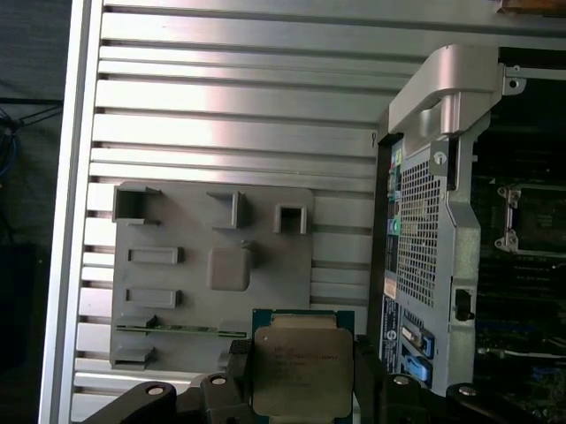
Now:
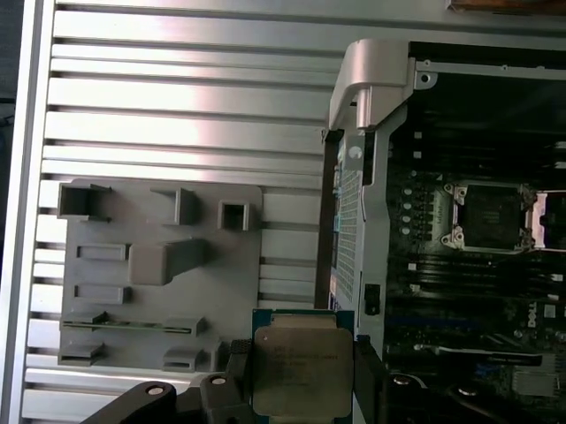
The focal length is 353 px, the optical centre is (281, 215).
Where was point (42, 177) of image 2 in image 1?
[89, 180]
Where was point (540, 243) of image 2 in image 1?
out of view
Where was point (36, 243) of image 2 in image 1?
[84, 246]
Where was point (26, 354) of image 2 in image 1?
[75, 358]
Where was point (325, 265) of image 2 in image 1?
[378, 268]
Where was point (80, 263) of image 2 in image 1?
[129, 267]
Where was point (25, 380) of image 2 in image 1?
[74, 384]
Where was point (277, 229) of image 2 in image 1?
[327, 232]
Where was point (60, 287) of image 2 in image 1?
[109, 291]
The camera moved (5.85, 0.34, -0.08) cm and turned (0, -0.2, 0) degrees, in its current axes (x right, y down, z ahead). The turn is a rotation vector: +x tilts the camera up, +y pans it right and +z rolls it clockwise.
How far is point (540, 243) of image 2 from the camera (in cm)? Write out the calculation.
In image 1: out of view, so can't triangulate
Depth by eye ≈ 35.4 cm
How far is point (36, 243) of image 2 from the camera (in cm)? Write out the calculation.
In image 1: (84, 246)
Lens distortion: small
Corrected for the turn = (84, 246) rotated by (0, 0.2, 0) degrees = (86, 246)
Parallax in x = 86 − 36 = 50 px
Pixels from centre = 86 − 281 = -195 px
Depth = (focal length × move right − pixels from centre × move ahead) / parallax = (353 × 5.85 − (-195) × (-0.08)) / 50 = (2065.05 − 15.6) / 50 = 2049.45 / 50 = 41.0 cm
